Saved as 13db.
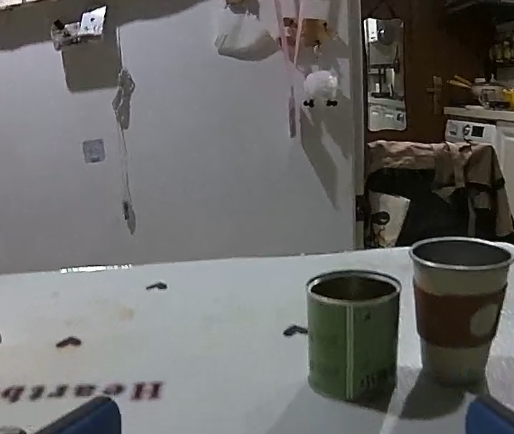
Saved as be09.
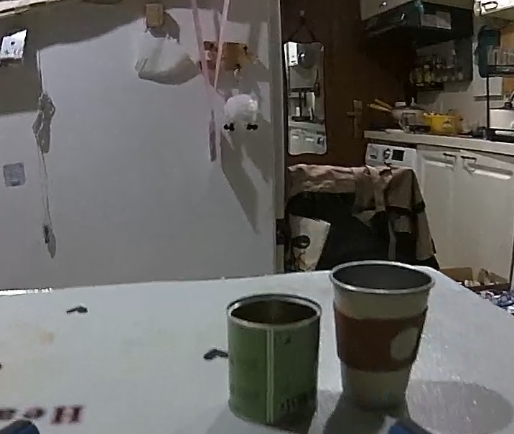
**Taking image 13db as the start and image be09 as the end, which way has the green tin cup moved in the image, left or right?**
Left

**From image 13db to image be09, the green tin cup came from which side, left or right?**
Right

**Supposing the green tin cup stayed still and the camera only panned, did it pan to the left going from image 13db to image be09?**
No

